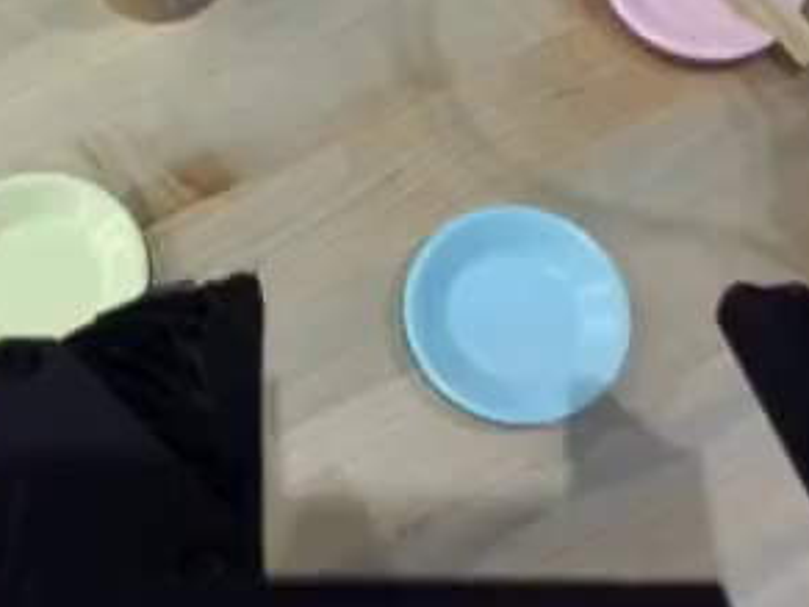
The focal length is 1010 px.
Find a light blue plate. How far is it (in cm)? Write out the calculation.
Position in the image: (516, 303)
Endpoints: (435, 234), (598, 397)
Span in pixels = √((598 - 435)² + (397 - 234)²) = 231 px
Real span ≈ 7.9 cm
Depth = focal length · real span / span in pixels = 1010 · 7.9 / 231 = 34.5 cm
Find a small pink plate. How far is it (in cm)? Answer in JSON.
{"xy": [671, 6], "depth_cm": 39.9}
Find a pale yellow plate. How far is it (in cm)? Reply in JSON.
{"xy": [37, 253], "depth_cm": 37.0}
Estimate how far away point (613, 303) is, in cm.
35.6
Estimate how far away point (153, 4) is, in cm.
39.1
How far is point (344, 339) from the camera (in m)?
0.363
